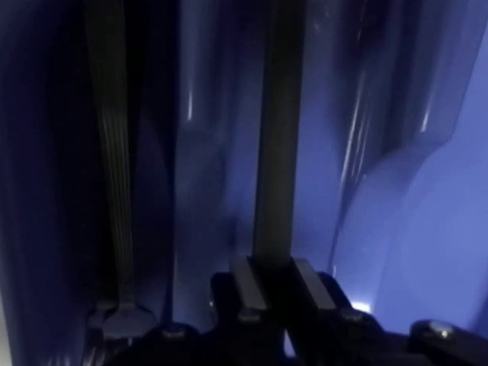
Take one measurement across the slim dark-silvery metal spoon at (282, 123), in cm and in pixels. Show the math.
Real size ≈ 1.1 cm
Endpoints: (260, 122), (298, 125)
Size in pixels = sqrt((298 - 260)^2 + (125 - 122)^2) = 38 px
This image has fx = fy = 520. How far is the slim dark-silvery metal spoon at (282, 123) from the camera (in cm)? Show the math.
Distance from the camera = focal length * real size / size in pixels = 520 * 1.1 / 38 = 15.1 cm
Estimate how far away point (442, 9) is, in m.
0.146
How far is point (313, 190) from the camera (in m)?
0.213
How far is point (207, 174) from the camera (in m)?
0.205
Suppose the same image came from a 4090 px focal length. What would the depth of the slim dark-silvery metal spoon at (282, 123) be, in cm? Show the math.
Distance from the camera = focal length * real size / size in pixels = 4090 * 1.1 / 38 = 118.4 cm
